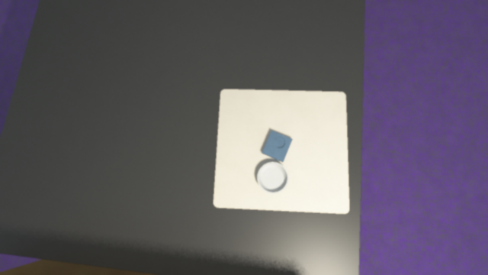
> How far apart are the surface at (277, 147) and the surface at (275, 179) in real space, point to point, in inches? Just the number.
4
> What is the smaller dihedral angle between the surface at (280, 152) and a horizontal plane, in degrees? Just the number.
1
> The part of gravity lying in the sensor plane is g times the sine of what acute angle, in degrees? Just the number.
12
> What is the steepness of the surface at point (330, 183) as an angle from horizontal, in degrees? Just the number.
0
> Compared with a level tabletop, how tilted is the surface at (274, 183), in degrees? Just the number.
0
